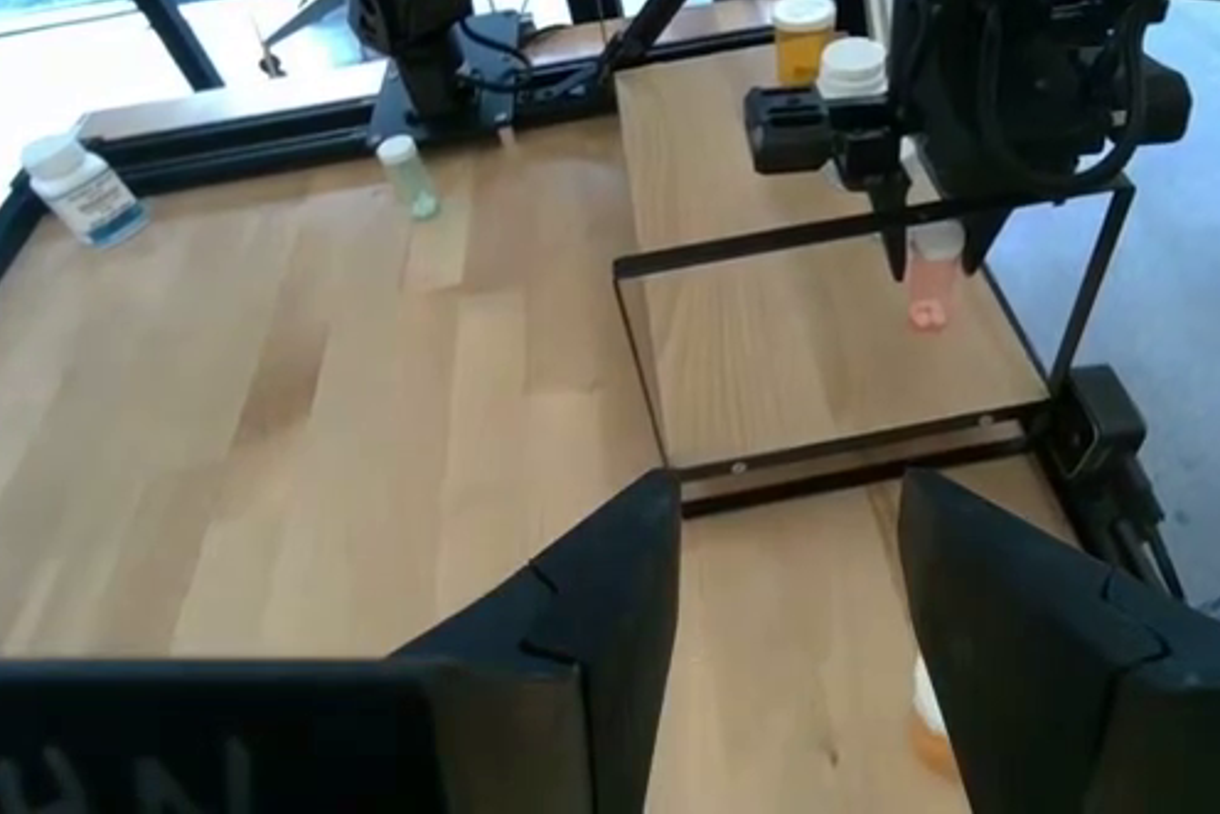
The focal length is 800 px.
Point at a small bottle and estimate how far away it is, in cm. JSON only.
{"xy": [75, 178], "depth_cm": 60.9}
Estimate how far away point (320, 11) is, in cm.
253.7
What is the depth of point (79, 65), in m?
2.413
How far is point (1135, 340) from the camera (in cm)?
148.5
